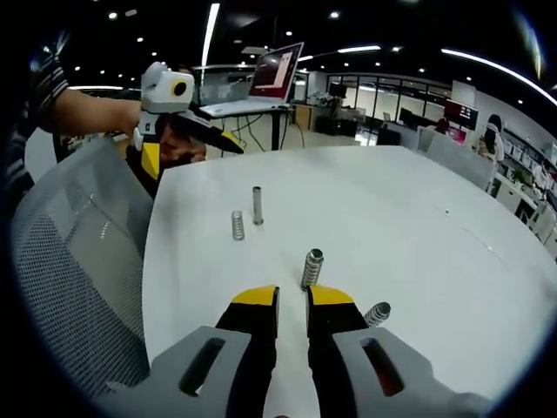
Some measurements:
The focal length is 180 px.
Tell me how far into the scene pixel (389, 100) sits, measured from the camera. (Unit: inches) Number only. 161.0
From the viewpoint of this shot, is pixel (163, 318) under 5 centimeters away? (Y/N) N
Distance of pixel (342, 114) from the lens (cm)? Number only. 442.1
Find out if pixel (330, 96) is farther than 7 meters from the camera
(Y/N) N
